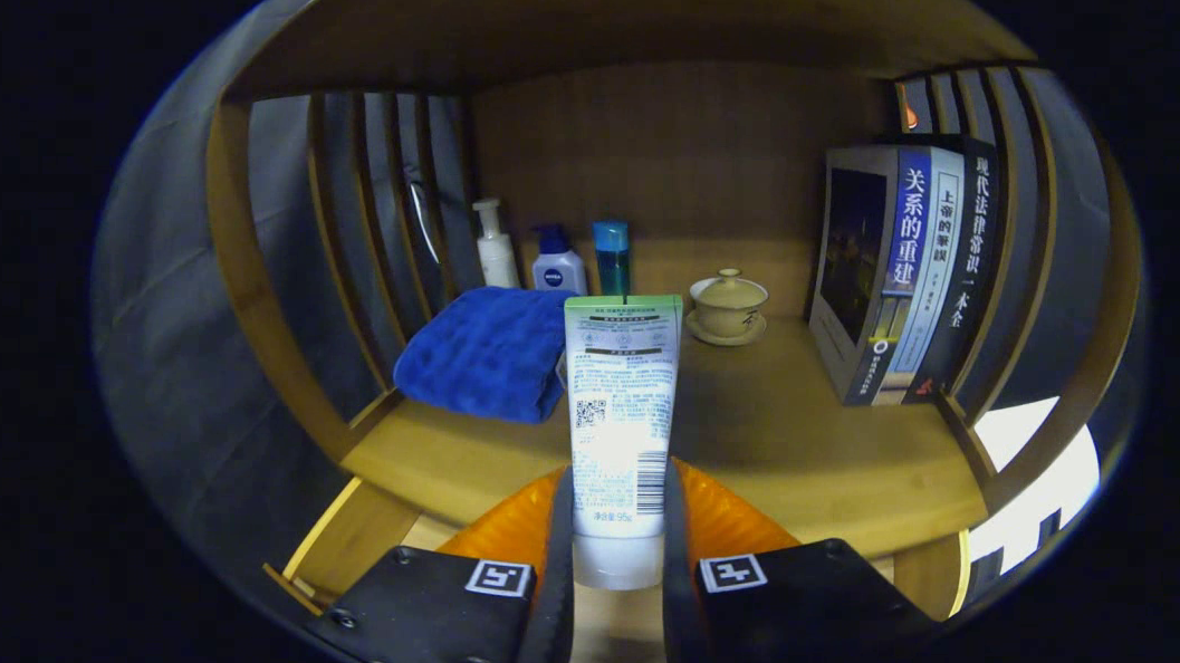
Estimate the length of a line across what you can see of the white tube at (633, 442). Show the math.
True size ≈ 3.5 cm
Endpoints: (570, 443), (669, 442)
Size in the image = sqrt((669 - 570)^2 + (443 - 442)^2) = 99 px
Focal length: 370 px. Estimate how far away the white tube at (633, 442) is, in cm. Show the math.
Distance = focal length * true size / size in the image = 370 * 3.5 / 99 = 13.1 cm
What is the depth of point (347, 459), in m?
0.282
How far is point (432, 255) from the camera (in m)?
0.439
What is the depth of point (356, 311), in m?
0.317
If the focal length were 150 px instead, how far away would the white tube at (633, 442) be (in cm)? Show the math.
Distance = focal length * true size / size in the image = 150 * 3.5 / 99 = 5.3 cm
